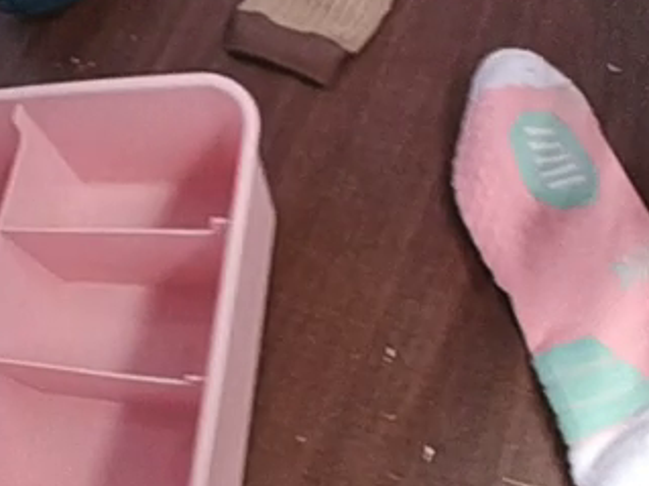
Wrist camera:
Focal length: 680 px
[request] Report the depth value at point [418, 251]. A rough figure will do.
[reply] Approximately 13 in
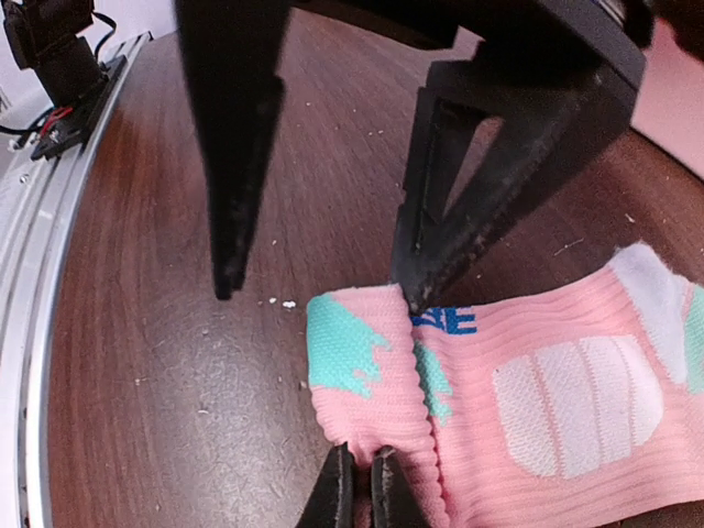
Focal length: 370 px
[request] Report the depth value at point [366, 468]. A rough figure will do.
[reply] Approximately 3 in
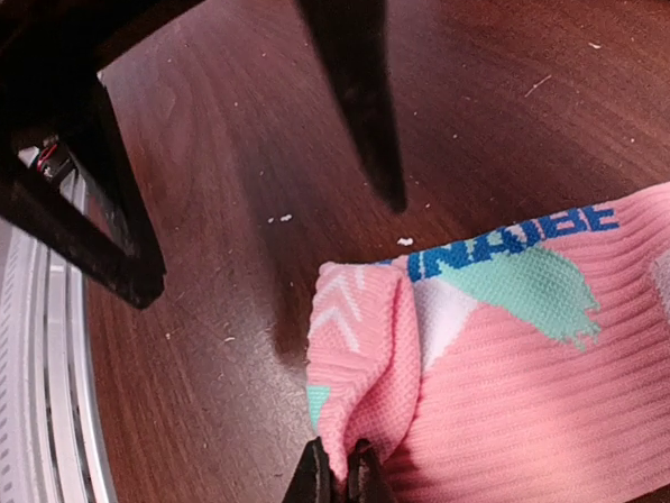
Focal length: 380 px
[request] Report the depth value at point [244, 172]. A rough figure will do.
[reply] Approximately 7 in
